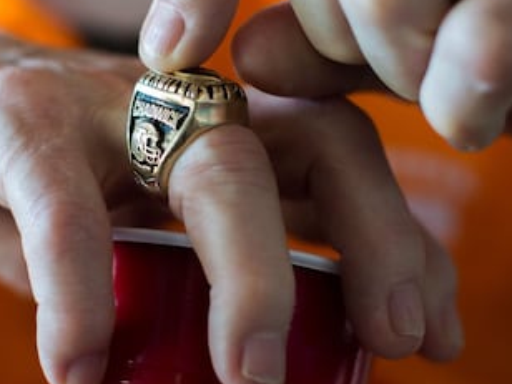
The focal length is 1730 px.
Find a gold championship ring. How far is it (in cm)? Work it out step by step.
Location: (177, 118)
Endpoints: (130, 163), (221, 77)
Apparent span = √((221 − 130)² + (163 − 77)²) = 125 px
True span ≈ 2.5 cm
Depth = focal length × true span ÷ apparent span = 1730 × 2.5 ÷ 125 = 34.6 cm
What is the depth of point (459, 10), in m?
0.319
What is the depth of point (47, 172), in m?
0.350
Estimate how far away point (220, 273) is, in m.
0.323
